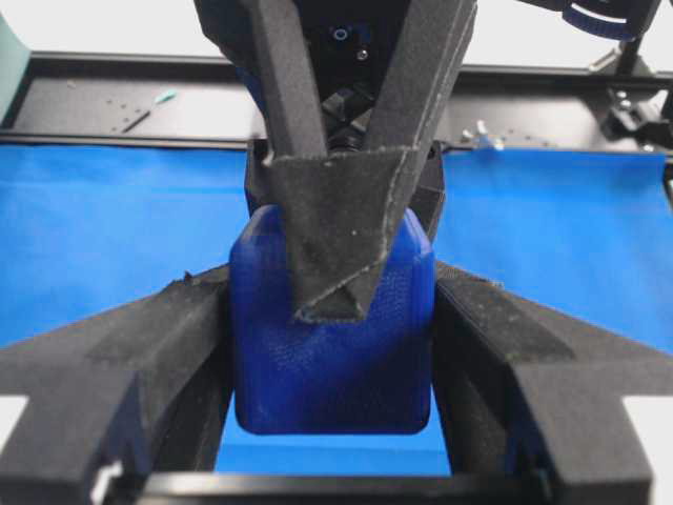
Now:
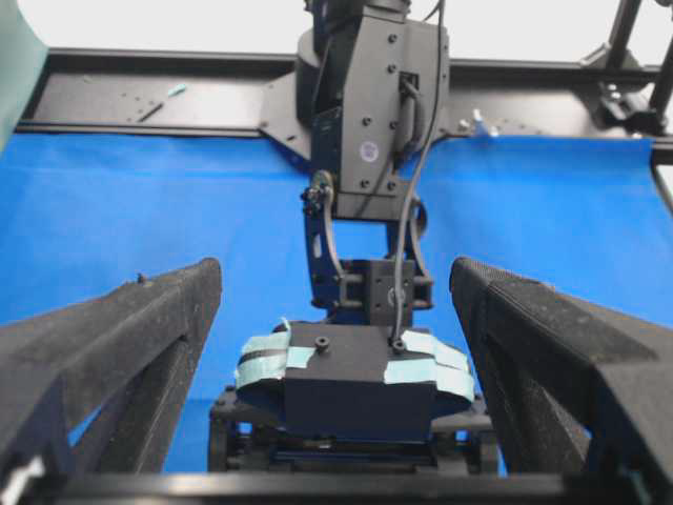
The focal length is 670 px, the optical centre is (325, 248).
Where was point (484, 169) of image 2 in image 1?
[487, 185]
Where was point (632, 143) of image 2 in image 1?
[643, 156]
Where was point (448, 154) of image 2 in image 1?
[450, 168]
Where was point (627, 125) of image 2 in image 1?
[638, 136]
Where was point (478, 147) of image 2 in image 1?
[482, 161]
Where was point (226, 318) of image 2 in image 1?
hidden
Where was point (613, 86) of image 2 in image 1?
[623, 94]
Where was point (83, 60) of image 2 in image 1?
[68, 64]
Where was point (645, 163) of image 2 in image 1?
[657, 179]
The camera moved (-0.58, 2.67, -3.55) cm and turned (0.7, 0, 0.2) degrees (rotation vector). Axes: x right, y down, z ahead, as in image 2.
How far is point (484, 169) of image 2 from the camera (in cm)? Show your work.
Match in image 1: (487, 185)
Lens distortion: small
With the camera's turn undone = (487, 185) rotated by (-0.7, 0, -0.2) degrees = (487, 193)
Disparity in y = 193 - 169 = 24 px
Pixels from centre = 193 - 248 = -55 px
Depth = (focal length · move down - pixels from centre · move ahead) / disparity = (670 · 2.67 - (-55) · (-3.55)) / 24 = (1788.9 - 195.25) / 24 = 1593.65 / 24 = 66.4 cm
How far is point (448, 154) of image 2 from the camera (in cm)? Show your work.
Match in image 1: (450, 168)
Lens distortion: small
With the camera's turn undone = (450, 168) rotated by (-0.7, 0, -0.2) degrees = (450, 176)
Disparity in y = 176 - 154 = 22 px
Pixels from centre = 176 - 248 = -72 px
Depth = (focal length · move down - pixels from centre · move ahead) / disparity = (670 · 2.67 - (-72) · (-3.55)) / 22 = (1788.9 - 255.6) / 22 = 1533.3 / 22 = 69.7 cm
